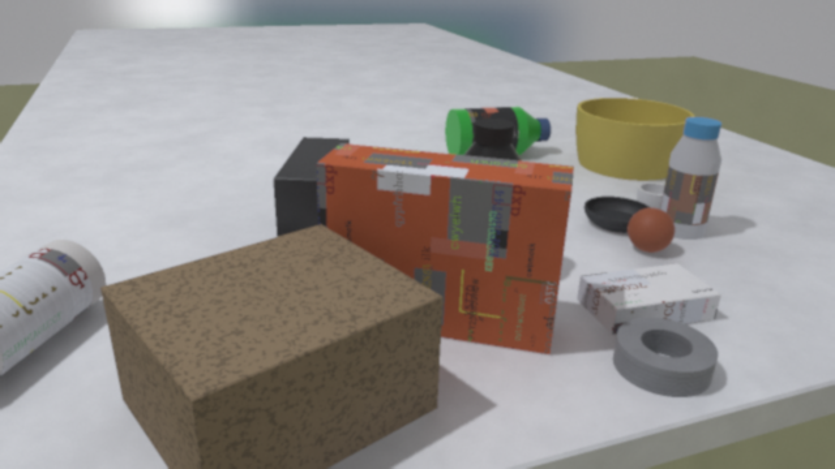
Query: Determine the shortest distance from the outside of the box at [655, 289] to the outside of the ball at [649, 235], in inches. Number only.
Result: 1.9
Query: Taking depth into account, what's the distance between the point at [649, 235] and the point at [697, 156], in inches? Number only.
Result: 3.5
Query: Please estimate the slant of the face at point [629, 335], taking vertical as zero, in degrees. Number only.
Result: 90
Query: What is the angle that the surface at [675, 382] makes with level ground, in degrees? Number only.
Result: 90
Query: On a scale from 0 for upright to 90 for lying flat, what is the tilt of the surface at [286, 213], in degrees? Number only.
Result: 0
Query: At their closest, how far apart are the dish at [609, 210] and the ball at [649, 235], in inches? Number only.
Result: 0.3
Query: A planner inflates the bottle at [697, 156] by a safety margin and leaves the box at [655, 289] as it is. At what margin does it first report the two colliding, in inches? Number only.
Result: 4.0
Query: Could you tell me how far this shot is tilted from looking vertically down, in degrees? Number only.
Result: 65
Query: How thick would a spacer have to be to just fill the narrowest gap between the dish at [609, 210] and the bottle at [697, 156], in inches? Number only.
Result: 0.2
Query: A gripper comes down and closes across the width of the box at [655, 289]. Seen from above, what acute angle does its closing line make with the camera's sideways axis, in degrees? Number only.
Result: 73
